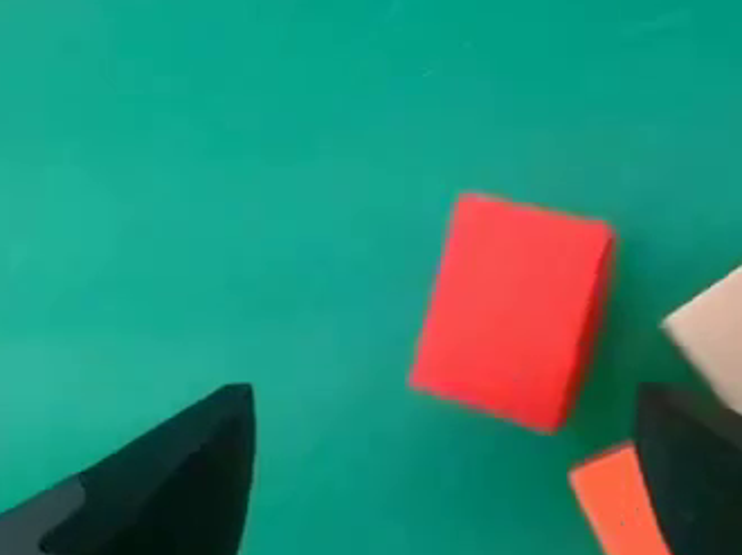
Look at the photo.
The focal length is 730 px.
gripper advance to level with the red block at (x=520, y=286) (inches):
1.0
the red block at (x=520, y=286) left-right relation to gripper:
right
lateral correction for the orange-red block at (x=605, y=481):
right
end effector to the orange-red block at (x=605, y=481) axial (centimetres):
1.2
